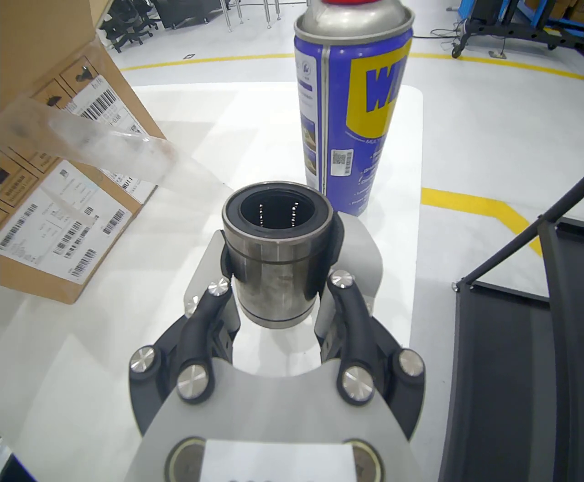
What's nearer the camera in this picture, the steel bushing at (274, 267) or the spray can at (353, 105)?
It's the steel bushing.
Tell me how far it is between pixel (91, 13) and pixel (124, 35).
Estimated: 509.3 cm.
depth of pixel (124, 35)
Roughly 338.3 cm.
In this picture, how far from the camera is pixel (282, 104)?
Somewhere near 35.6 cm.
